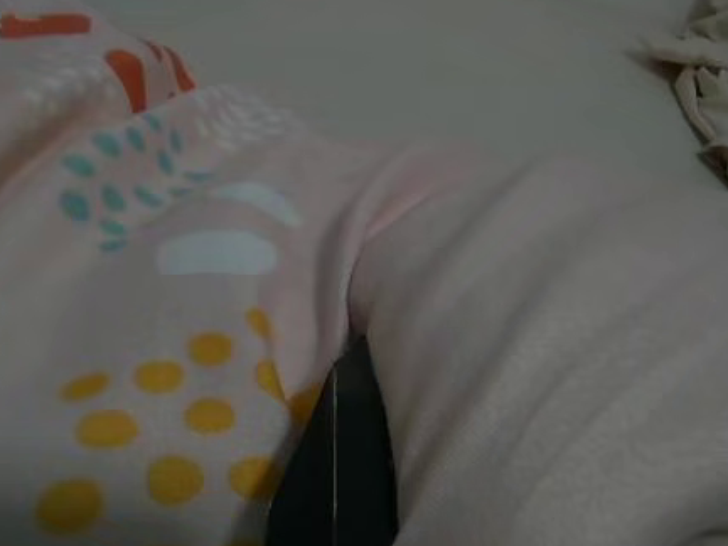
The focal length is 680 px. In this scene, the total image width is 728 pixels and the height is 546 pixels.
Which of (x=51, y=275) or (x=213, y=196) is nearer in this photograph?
(x=51, y=275)

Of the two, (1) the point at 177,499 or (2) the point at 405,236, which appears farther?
(2) the point at 405,236

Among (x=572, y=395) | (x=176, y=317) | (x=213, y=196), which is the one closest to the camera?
(x=572, y=395)

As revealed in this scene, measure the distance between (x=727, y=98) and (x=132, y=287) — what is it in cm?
88.3

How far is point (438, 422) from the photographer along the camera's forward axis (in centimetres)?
7.2

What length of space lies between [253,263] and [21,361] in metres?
0.039

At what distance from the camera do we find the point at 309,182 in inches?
5.81

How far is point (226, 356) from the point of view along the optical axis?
0.092m

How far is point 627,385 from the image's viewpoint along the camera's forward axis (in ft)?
0.230

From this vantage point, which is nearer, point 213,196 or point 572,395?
point 572,395

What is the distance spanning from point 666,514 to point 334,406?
3.6cm

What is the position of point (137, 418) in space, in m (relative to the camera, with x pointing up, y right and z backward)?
(-0.018, -0.027, -0.082)

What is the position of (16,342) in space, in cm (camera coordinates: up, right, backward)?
(-0.9, -4.5, -8.7)

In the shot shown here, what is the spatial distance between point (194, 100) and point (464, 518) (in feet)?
0.427

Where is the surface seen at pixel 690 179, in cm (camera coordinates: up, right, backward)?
(10.3, 35.6, -75.6)

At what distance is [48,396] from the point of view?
0.083 m

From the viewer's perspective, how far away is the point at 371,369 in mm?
89

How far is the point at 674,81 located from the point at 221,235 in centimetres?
92.4

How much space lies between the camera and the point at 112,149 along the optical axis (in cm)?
13.0

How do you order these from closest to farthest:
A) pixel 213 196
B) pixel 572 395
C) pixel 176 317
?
pixel 572 395 → pixel 176 317 → pixel 213 196

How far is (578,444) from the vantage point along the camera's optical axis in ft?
0.214

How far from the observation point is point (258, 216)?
4.95 inches
